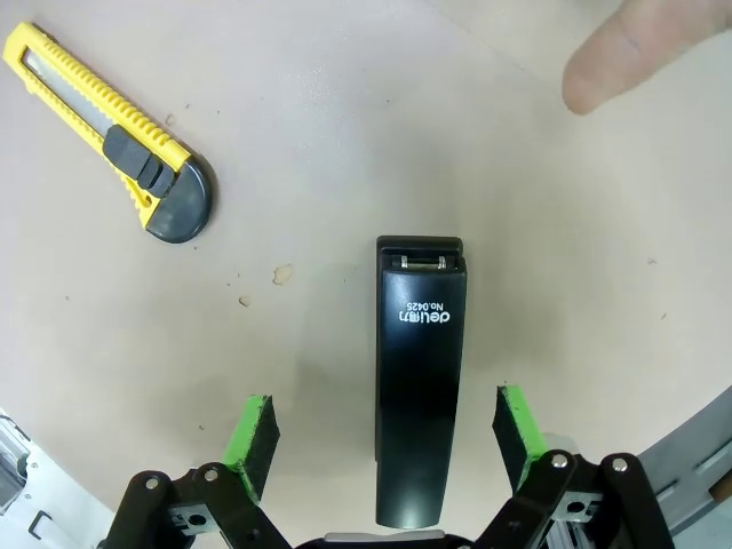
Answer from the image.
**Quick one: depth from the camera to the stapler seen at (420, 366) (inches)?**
It's about 5.4 inches away.

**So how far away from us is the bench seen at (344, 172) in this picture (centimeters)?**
It's roughly 15.0 centimeters from the lens.

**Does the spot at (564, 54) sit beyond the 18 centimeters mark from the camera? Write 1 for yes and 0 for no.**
0

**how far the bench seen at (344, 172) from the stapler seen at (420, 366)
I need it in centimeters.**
Looks like 7.5 centimeters.

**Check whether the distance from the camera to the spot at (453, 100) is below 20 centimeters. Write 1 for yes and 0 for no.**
1

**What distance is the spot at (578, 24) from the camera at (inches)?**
Depth: 4.7 inches.

